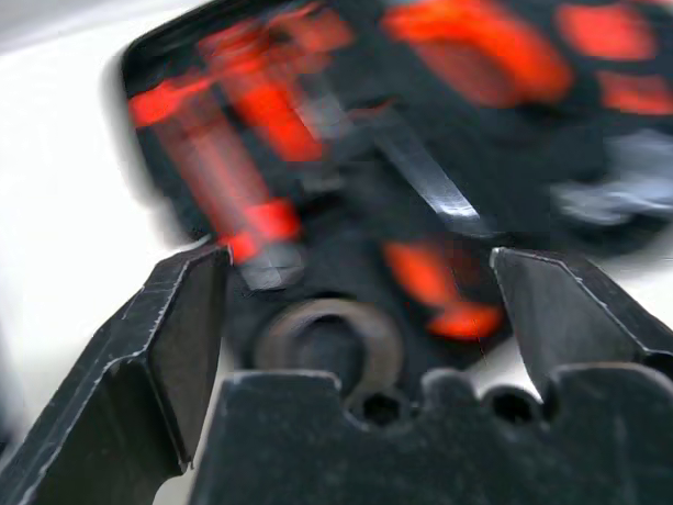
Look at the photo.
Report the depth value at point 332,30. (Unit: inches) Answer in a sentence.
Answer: The distance between the camera and point 332,30 comes out to 9.5 inches.
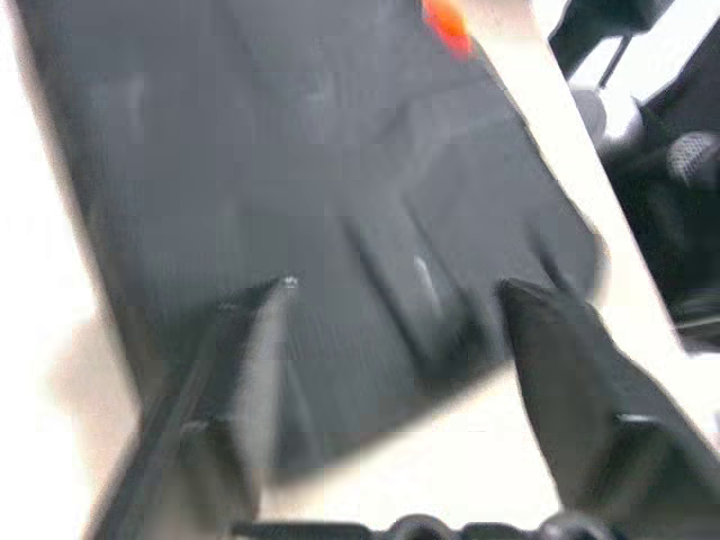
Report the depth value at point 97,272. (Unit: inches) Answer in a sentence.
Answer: The distance between the camera and point 97,272 comes out to 5.0 inches.
